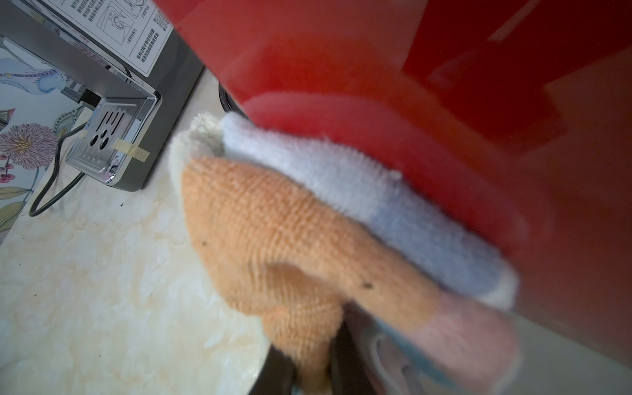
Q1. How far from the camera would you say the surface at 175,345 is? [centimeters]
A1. 17.3 cm

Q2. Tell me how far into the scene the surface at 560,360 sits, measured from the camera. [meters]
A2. 0.089 m

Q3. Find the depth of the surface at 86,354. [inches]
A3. 8.4 in

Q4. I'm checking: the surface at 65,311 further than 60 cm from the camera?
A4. No

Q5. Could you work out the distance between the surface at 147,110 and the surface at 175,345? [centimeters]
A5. 23.2 cm

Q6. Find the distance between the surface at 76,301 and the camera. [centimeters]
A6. 25.1 cm

